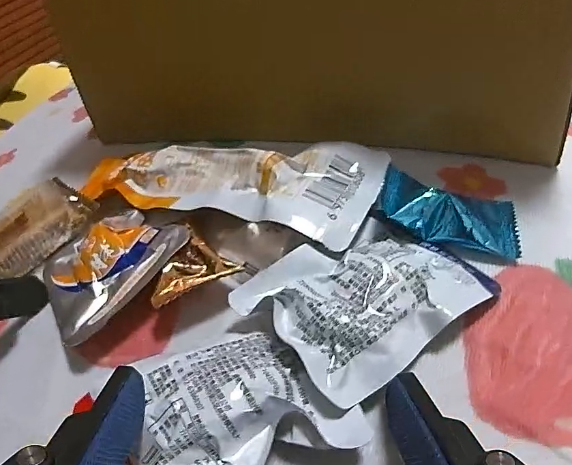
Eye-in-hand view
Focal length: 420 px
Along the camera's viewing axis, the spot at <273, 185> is 169 mm out.
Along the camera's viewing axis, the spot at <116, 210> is 203 mm out.
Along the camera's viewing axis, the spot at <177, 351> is 145 mm out.
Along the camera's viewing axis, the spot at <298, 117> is 226 mm out.
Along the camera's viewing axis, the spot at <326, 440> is 99 mm out.
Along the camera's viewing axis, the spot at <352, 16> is 175 mm out.
